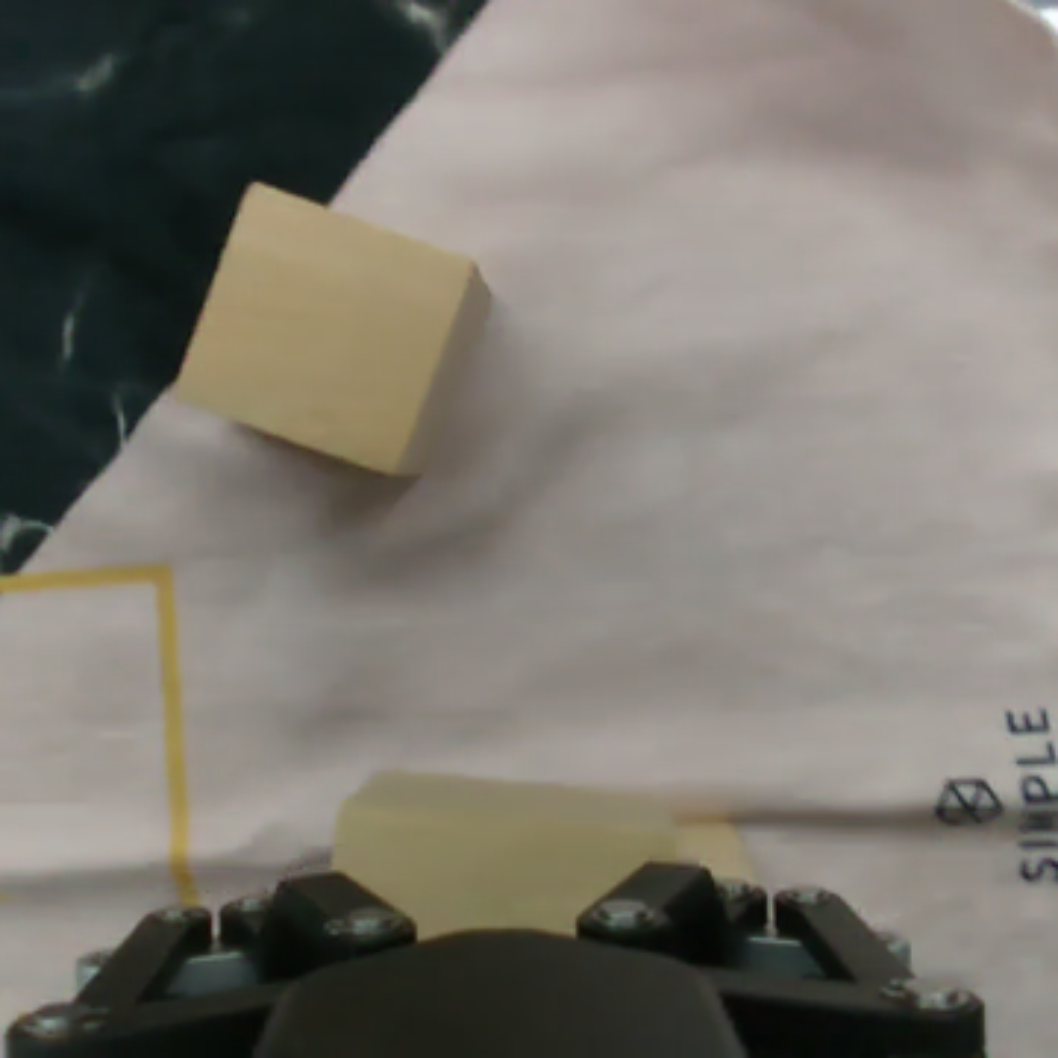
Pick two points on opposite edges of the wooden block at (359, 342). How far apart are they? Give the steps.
Physical size ≈ 6.0 cm
Endpoints: (212, 290), (450, 375)
Size in pixels = √((450 - 212)² + (375 - 290)²) = 253 px
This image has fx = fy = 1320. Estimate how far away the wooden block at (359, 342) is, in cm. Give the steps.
Distance from the camera = focal length × physical size / size in pixels = 1320 × 6.0 / 253 = 31.3 cm
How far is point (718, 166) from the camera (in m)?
0.359
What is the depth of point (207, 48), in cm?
36.7
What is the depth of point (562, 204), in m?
0.359
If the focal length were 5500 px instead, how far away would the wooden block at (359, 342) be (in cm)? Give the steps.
Distance from the camera = focal length × physical size / size in pixels = 5500 × 6.0 / 253 = 130.4 cm
